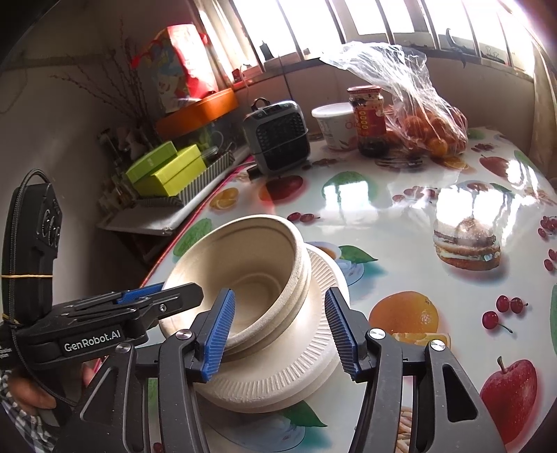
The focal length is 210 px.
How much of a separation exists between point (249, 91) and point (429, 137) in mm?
576

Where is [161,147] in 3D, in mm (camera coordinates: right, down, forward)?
(-303, -233, 465)

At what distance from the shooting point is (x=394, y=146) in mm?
354

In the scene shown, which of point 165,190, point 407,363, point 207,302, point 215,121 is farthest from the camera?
point 215,121

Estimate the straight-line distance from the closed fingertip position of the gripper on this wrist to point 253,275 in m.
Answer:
0.074

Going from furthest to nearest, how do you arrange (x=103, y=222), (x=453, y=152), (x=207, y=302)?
1. (x=103, y=222)
2. (x=453, y=152)
3. (x=207, y=302)

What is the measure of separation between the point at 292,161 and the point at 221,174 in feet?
0.835

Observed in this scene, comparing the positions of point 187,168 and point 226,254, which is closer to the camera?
point 226,254

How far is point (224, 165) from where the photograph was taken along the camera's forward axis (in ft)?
1.882

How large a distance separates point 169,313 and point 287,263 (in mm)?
100

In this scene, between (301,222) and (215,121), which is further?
(215,121)

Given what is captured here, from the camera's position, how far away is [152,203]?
0.570 meters

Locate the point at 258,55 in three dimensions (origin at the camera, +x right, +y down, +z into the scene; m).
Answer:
(-0.064, -0.591, 0.514)

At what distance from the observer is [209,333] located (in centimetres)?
8.0

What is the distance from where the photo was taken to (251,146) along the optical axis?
1.211 ft

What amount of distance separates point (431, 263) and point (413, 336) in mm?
80

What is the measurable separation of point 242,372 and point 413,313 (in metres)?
0.152

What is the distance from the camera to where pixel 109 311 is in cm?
8.5

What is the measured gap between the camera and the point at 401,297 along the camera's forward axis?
166mm

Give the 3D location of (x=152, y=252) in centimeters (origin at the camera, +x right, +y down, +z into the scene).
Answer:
(-57.3, 7.0, 85.6)

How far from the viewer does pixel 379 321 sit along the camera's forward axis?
15.9 cm

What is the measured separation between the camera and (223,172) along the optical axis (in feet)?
1.890

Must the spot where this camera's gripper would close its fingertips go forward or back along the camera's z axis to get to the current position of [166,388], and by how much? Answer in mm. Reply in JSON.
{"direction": "back", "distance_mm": 82}

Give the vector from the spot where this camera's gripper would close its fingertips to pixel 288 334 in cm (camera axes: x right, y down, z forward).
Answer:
(0.7, 4.0, 2.8)

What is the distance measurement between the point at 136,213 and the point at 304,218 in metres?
0.633

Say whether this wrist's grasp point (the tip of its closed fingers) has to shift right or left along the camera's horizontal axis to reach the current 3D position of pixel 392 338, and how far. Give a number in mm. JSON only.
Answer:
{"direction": "right", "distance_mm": 45}

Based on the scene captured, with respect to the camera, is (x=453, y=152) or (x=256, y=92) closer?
(x=453, y=152)
